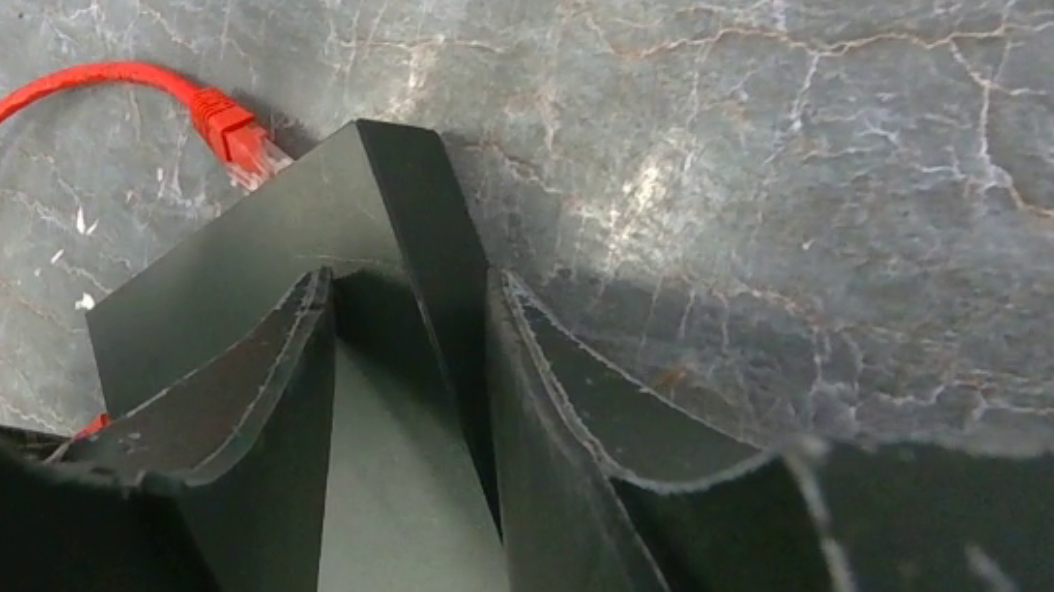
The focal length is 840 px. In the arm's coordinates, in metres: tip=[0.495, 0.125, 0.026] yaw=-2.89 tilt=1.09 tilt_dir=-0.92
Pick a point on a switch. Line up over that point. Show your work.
Switch: pixel (378, 188)
Where the gripper would land: (413, 286)
Error right in the picture ≈ -0.001 m
Error up in the picture ≈ 0.017 m
Picture right, in the arm's axes = (cos(yaw), sin(yaw)) = (cos(-2.89), sin(-2.89)) = (-0.969, -0.249)
Picture up, in the arm's axes = (-sin(yaw), cos(yaw)) = (0.249, -0.969)
Move = error right × picture right + error up × picture up = -0.001 × (-0.969, -0.249) + 0.017 × (0.249, -0.969) = (0.005, -0.016) m
Target = tip + move = (0.495, 0.125) + (0.005, -0.016) = (0.500, 0.109) m
Length of the move = √(0.005² + (-0.016)²) = 0.017 m
Lined up before the move (within 0.02 m)? 0.017 < 0.02, so yes
